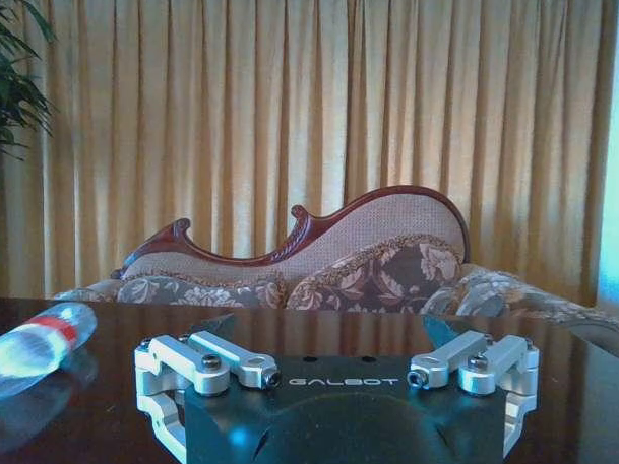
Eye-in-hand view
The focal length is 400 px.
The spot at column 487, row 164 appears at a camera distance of 2.42 m.
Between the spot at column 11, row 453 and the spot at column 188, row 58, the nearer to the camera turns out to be the spot at column 11, row 453.
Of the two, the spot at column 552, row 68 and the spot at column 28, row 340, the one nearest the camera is the spot at column 28, row 340.
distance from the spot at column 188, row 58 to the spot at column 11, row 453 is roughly 2.45 m
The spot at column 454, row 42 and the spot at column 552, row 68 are 0.61 m apart.
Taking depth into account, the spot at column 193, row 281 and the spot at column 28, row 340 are 1.32 m apart.
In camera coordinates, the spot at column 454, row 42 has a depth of 2.37 m.
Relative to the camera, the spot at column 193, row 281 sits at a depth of 1.72 m.
